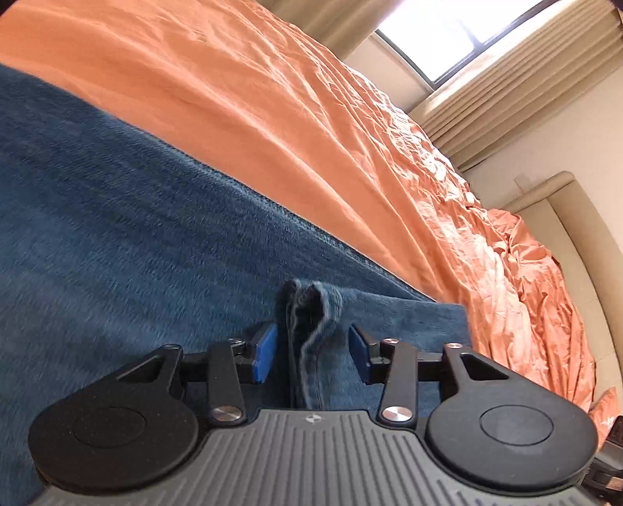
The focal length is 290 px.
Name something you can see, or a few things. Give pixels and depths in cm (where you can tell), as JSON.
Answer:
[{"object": "window", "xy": [447, 30]}, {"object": "pants", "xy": [116, 217], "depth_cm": 11.0}, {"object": "padded beige headboard", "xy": [576, 217]}, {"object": "orange sheet", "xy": [311, 116], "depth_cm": 32.2}]

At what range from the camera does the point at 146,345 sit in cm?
10.1

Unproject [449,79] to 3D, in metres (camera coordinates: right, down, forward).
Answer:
(0.796, -1.023, 1.289)

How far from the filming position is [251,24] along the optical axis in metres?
0.410

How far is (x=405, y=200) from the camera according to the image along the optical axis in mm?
399

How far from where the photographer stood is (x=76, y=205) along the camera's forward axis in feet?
0.322

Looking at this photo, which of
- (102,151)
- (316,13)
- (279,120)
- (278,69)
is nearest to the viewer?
(102,151)

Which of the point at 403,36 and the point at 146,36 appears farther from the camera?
the point at 403,36

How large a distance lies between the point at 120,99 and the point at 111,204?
0.336ft

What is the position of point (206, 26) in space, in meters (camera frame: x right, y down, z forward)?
(-0.143, -0.323, 0.288)

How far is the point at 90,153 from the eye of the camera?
0.110m

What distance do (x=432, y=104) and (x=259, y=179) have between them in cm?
156.9

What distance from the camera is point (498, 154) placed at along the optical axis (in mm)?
1589

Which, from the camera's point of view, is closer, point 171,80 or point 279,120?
point 171,80

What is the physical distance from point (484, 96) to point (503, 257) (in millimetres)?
1084

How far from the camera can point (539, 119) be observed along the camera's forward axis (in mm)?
1319

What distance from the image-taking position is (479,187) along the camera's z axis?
1678mm

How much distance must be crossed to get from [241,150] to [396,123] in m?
0.606
